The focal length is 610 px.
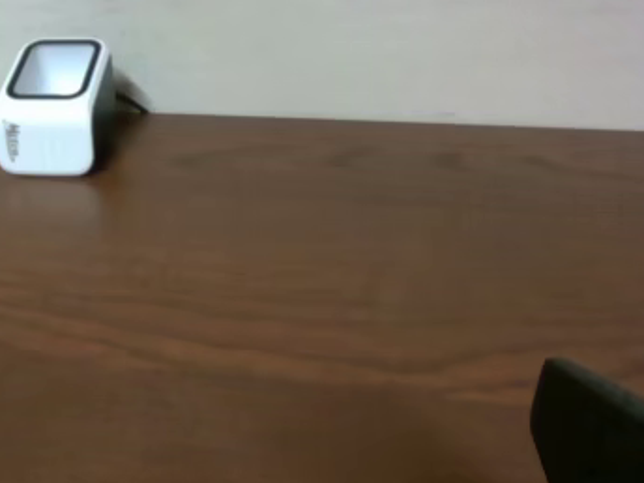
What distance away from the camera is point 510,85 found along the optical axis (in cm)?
57.7

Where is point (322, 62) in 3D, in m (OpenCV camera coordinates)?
(0.000, -0.166, 0.565)

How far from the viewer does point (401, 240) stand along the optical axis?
433 millimetres

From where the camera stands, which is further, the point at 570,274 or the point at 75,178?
the point at 75,178

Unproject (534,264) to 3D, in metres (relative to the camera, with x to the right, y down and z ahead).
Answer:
(0.132, 0.014, 0.419)

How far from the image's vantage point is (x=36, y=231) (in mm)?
418

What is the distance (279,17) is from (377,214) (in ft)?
0.704

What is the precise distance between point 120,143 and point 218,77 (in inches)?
4.52

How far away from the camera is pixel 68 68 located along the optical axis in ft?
1.606

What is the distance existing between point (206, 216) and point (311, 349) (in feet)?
0.501

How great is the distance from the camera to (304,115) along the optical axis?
59.6cm

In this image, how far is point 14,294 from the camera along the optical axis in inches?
14.12

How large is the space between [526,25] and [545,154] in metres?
0.112

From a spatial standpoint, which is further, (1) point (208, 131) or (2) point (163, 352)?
(1) point (208, 131)

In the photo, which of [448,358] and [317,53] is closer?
[448,358]

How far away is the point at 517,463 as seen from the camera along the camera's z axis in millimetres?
295

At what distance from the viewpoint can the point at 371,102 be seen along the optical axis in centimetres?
58.6

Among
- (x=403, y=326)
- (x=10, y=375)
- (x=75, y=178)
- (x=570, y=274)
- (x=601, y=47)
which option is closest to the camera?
(x=10, y=375)

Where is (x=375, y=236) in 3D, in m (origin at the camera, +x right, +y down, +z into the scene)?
(0.035, -0.004, 0.435)

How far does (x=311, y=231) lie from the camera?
0.438 metres

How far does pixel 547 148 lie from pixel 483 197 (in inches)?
4.51

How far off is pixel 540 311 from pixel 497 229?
85 mm

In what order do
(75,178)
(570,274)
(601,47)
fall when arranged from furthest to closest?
(601,47), (75,178), (570,274)
